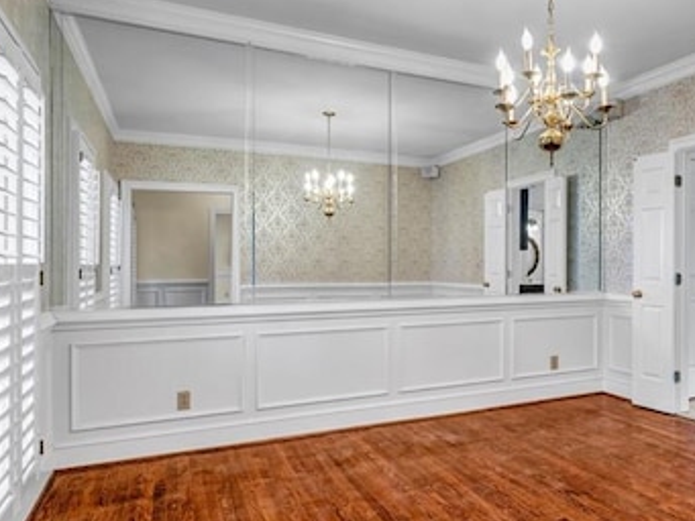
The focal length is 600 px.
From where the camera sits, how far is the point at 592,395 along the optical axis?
502cm

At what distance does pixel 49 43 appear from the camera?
3.83 m

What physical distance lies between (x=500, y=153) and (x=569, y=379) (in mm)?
2066

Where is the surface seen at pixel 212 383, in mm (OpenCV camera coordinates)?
(-822, 795, 4087)

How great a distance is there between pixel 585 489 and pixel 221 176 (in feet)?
9.83

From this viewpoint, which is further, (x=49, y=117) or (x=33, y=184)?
(x=49, y=117)

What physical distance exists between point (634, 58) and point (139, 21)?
343 cm

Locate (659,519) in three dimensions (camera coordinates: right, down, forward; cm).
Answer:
(144, 121, 255)

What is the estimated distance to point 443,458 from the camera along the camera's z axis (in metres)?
3.61

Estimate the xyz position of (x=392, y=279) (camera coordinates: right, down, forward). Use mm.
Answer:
(366, 150, 4612)

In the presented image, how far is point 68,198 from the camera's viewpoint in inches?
151

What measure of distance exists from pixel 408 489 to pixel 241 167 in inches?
93.7

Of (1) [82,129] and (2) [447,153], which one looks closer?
(1) [82,129]

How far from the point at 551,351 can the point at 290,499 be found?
2.78 metres

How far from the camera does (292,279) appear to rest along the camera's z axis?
435cm

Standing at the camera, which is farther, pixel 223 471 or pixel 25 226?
pixel 223 471

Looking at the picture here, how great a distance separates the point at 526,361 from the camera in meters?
4.89

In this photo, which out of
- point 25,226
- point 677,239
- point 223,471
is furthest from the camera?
point 677,239

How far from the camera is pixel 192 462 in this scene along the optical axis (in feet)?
12.5

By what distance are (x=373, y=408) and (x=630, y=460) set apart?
1.84 meters

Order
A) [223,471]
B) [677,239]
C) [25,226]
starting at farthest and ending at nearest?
[677,239] > [223,471] > [25,226]

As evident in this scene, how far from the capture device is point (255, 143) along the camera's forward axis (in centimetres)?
432

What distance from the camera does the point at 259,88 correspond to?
14.2 feet
